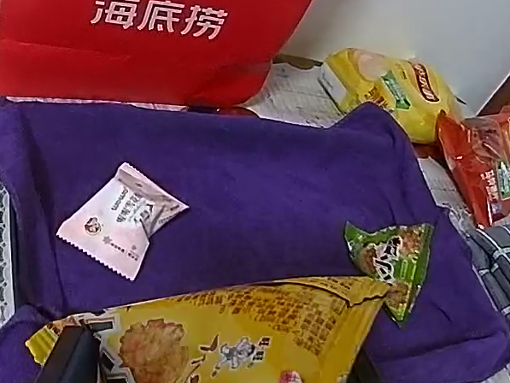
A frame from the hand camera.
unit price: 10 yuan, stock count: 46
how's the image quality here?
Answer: It's a bit soft and grainy, but the lighting is good enough to make out the main objects.
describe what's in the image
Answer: Several snack packets are on and around a purple cloth, with a red bag with white Chinese characters behind it and a yellow packet up close at the gripper.
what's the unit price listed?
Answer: The unit price is 10 yuan.
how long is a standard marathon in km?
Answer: A standard marathon is about 42.2 km long.
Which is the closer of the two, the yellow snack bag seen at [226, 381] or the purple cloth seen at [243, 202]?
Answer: The yellow snack bag.
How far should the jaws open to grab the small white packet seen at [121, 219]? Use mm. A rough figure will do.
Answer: 46 millimetres.
